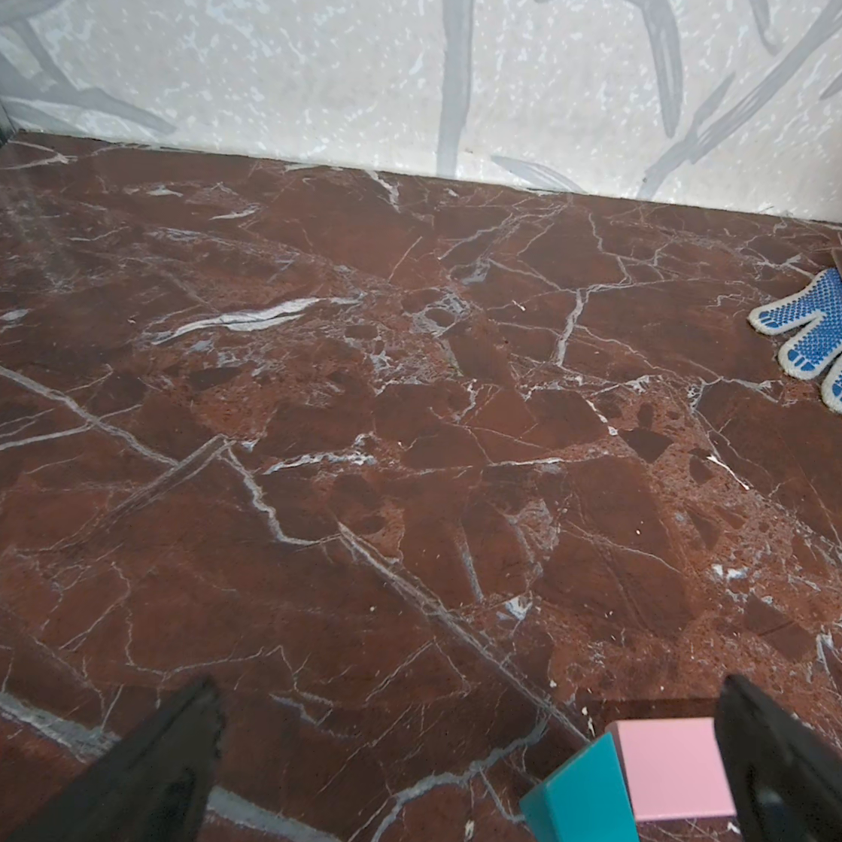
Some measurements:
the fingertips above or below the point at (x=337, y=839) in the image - above
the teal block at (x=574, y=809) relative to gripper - right by 4 cm, then down by 9 cm, then forward by 3 cm
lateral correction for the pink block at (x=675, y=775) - right
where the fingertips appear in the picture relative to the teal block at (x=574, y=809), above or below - above
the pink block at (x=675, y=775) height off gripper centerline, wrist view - down by 11 cm
